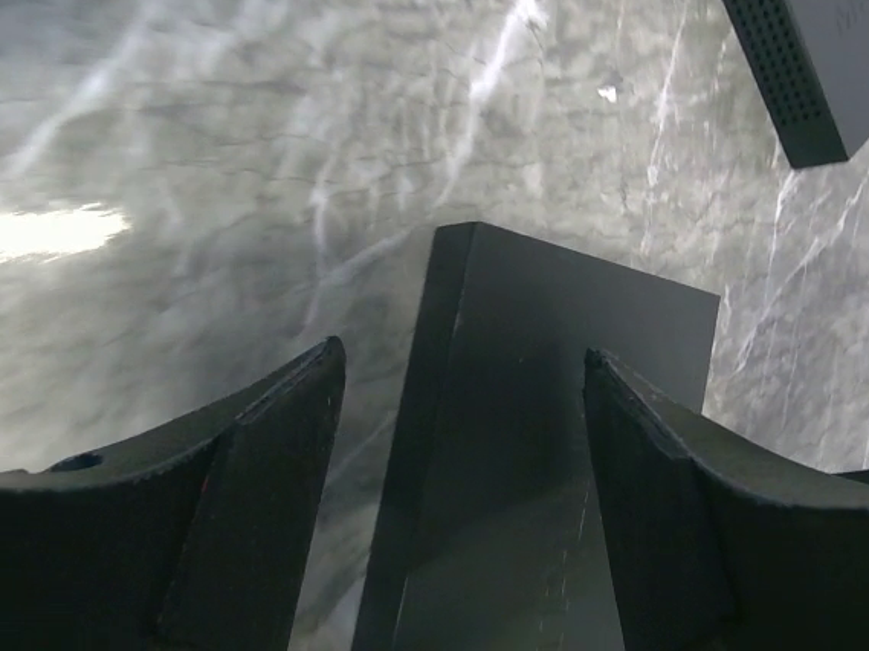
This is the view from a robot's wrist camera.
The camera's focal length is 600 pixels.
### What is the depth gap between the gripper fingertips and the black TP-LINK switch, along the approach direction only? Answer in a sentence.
Along where the gripper points, the separation between its tips and the black TP-LINK switch is 0.161 metres.

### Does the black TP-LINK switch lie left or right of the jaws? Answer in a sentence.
Compared with the jaws, the black TP-LINK switch is off to the right.

